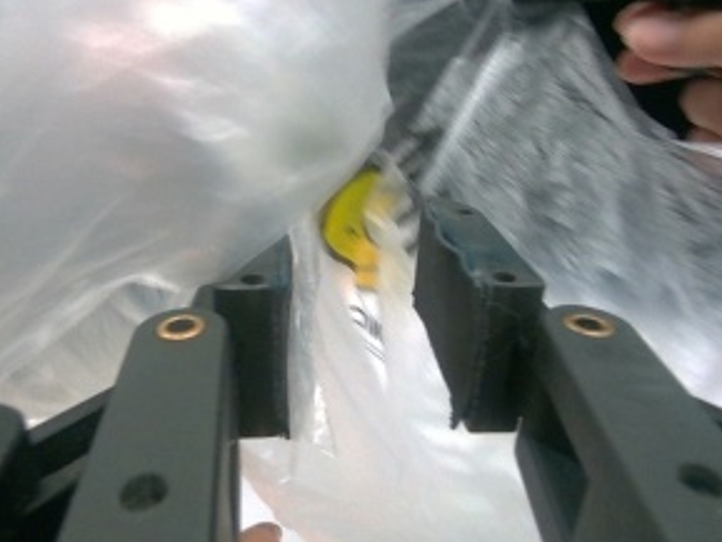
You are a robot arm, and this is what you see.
[request] What's the distance from my viewpoint to point (x=51, y=500)?
A: 0.6 cm
B: 2.8 cm
C: 6.2 cm
D: 1.3 cm
[reply] C
[request] Can you tell how far point (x=555, y=355) is from the camera?
A: 7.6 cm
B: 4.9 cm
[reply] A
[request] Camera distance of point (x=213, y=350)?
A: 2.1 cm
B: 4.9 cm
C: 3.2 cm
D: 7.4 cm
[reply] D
[request] Please compare point (x=555, y=520) and point (x=443, y=266) and say which is nearer to the camera.
A: point (x=555, y=520)
B: point (x=443, y=266)
[reply] A
[request] What's the camera depth reading for point (x=578, y=430)?
A: 2.0 cm
B: 6.7 cm
C: 3.7 cm
D: 12.3 cm
[reply] B
[request] What's the depth to point (x=570, y=348)?
A: 7.6 cm
B: 5.1 cm
[reply] A
[request] Please determine how far apart point (x=578, y=430) and point (x=555, y=355) are. (in centimetres)
[reply] 1.2 cm
